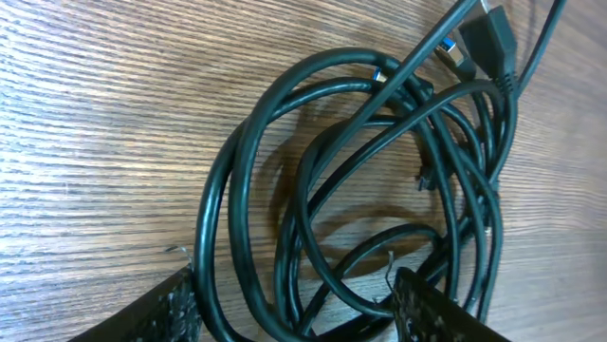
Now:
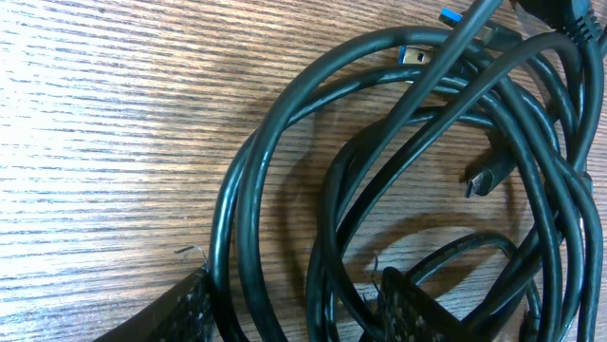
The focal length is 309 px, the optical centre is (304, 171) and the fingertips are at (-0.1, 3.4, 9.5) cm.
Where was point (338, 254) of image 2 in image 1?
[309, 226]
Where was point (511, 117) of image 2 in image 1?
[436, 141]
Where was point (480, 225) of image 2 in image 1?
[413, 217]
